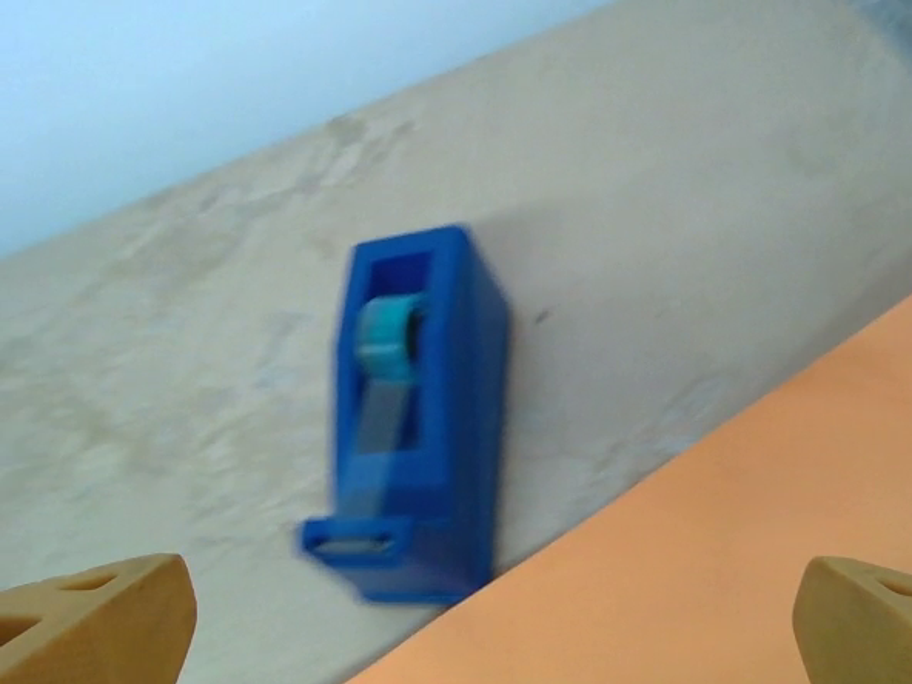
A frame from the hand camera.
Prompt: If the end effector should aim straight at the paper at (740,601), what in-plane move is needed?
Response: 8.9 cm right / 10.2 cm down

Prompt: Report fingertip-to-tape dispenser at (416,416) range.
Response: Approximately 14.9 cm

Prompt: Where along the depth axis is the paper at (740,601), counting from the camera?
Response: Approximately 21.9 cm

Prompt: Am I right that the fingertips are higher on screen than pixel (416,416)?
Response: No

